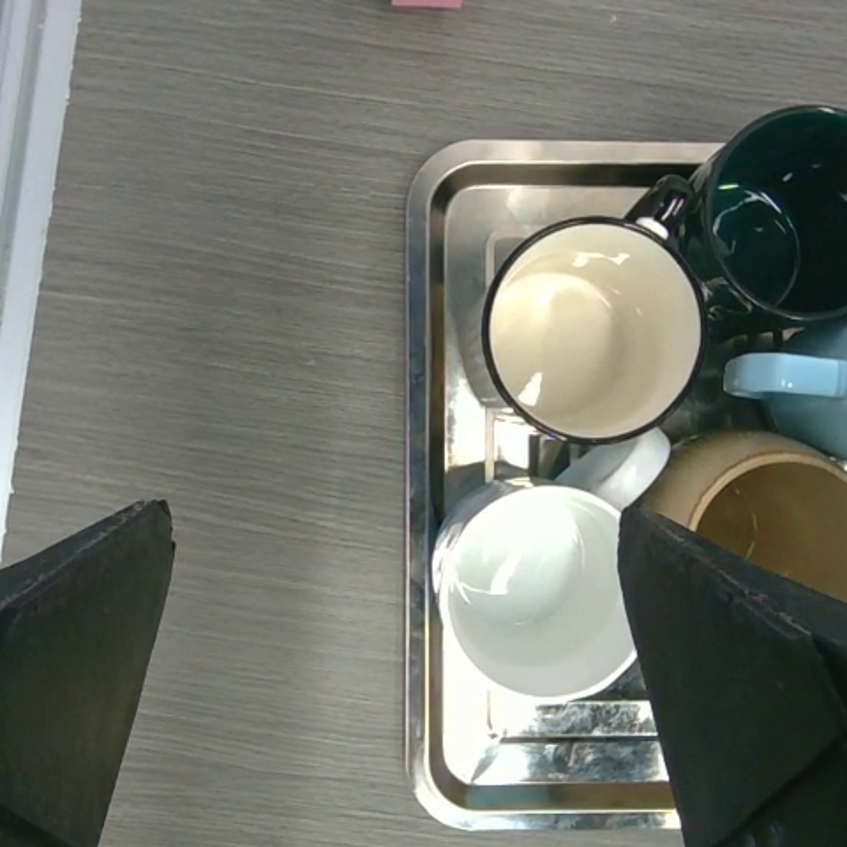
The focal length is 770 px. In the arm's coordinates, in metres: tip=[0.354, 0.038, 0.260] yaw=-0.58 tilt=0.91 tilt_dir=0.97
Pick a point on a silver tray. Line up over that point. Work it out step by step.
Silver tray: pixel (426, 443)
Going straight down, the gripper lands at: (387, 480)
Gap right in the image ≈ 0.020 m
Gap up in the image ≈ 0.019 m
Image right, in the arm's axes = (cos(yaw), sin(yaw)) = (cos(-0.58), sin(-0.58)) = (0.836, -0.548)
Image up, in the arm's axes = (-sin(yaw), cos(yaw)) = (0.548, 0.836)
Move = gap right * image right + gap up * image up = 0.020 * (0.836, -0.548) + 0.019 * (0.548, 0.836) = (0.027, 0.005) m
Target = tip + move = (0.354, 0.038) + (0.027, 0.005) = (0.381, 0.043) m
Distance to move = sqrt(0.027^2 + 0.005^2) = 0.027 m
Lined up already (within 0.02 m)? 0.027 >= 0.02, so no
